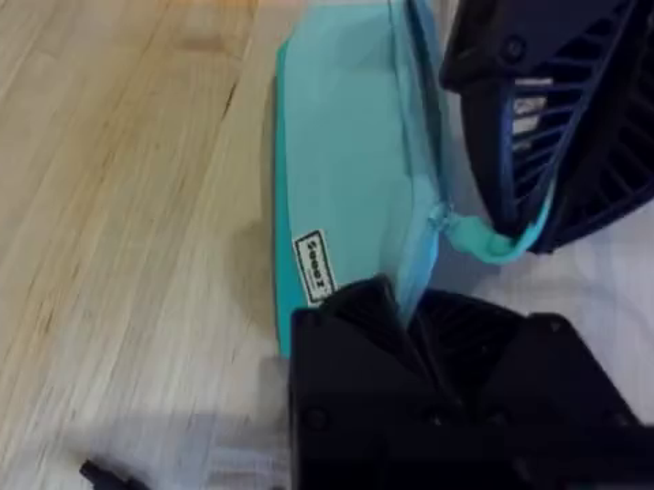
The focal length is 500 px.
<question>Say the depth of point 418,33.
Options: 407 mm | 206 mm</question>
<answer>206 mm</answer>
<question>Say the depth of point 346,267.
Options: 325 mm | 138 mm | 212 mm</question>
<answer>212 mm</answer>
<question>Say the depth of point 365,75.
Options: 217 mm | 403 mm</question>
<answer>217 mm</answer>
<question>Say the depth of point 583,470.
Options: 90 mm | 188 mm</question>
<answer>90 mm</answer>
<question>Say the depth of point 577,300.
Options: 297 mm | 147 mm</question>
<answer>297 mm</answer>
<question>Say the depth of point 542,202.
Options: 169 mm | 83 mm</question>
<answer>169 mm</answer>
